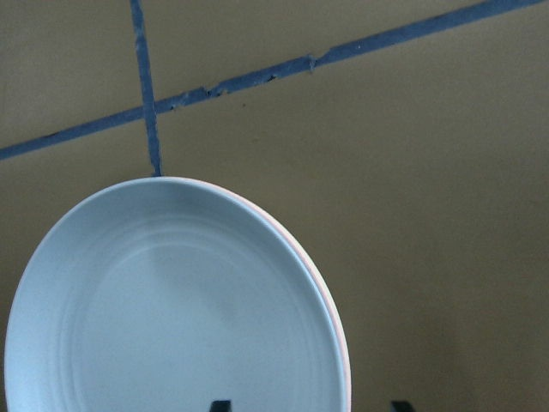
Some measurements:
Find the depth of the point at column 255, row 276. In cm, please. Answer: approximately 24.5 cm
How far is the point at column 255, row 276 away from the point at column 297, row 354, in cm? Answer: approximately 5.2 cm
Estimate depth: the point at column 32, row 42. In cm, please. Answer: approximately 34.1 cm
